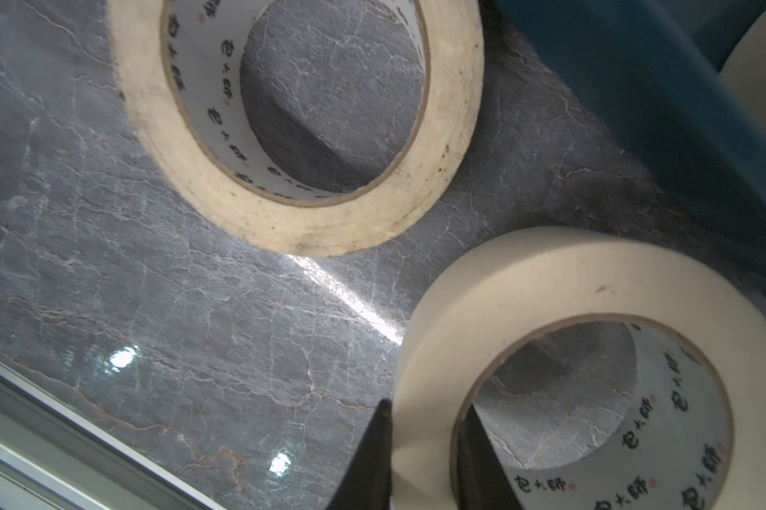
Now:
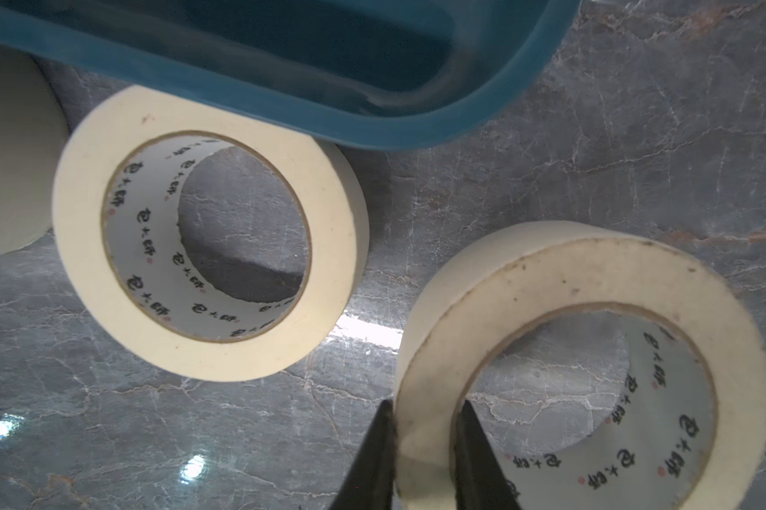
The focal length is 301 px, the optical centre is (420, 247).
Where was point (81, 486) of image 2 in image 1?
[250, 470]
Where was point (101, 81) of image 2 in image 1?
[517, 123]
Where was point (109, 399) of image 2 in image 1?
[329, 405]
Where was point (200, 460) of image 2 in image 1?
hidden
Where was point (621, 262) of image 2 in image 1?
moved
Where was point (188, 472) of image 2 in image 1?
hidden
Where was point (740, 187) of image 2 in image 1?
out of view
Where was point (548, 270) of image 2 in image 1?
moved
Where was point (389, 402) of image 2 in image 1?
on the gripper
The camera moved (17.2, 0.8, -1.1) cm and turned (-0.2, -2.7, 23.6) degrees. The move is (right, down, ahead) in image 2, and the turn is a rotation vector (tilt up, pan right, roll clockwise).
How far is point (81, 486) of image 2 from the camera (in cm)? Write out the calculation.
In image 1: (250, 470)
Lens distortion: small, but non-square pixels can throw off triangulation
Depth by eye ≈ 18.1 cm
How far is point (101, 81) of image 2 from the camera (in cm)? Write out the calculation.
In image 1: (517, 123)
Lens distortion: small, but non-square pixels can throw off triangulation
Depth by eye ≈ 13.9 cm
